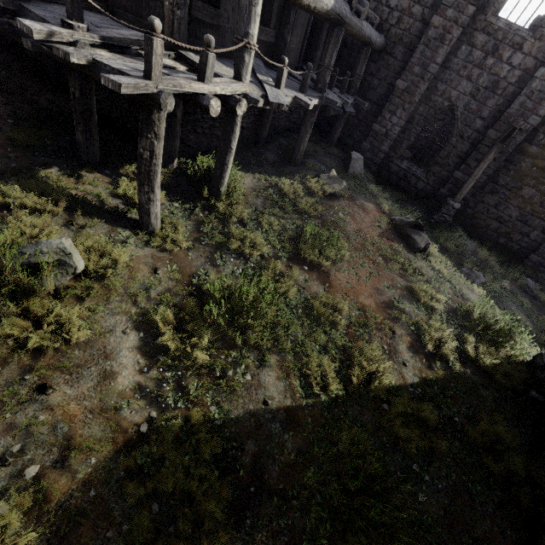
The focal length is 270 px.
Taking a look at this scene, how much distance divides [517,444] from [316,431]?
4019 millimetres

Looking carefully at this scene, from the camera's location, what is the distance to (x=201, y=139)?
9089 millimetres

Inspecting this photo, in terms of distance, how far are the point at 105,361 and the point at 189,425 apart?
1.59 metres

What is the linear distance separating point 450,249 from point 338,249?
694 cm

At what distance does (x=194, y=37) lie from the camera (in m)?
7.00

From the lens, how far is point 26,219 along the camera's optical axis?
4675 mm

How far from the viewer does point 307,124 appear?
398 inches

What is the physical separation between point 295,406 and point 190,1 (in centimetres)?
912

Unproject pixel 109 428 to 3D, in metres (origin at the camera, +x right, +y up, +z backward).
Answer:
(-2.14, -2.05, -3.58)

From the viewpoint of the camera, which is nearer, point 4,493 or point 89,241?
point 4,493

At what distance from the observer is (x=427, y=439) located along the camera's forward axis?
489 cm

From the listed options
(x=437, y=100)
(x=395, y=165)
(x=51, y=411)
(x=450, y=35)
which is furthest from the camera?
(x=395, y=165)

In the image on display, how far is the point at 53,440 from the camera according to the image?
3.23 m

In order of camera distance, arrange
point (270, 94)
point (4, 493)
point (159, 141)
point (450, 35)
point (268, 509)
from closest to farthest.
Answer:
point (4, 493) < point (268, 509) < point (159, 141) < point (270, 94) < point (450, 35)

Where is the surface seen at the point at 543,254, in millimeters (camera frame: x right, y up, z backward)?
(13145, 870, -13248)

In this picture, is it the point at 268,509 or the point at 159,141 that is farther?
the point at 159,141

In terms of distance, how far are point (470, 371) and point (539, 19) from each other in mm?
23367

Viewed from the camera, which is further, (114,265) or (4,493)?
(114,265)

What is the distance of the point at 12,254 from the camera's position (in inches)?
157

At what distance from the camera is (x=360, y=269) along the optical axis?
7684 millimetres

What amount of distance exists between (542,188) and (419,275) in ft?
32.1

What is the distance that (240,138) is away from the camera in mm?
10787

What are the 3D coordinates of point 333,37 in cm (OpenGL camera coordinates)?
(192, 733, -854)
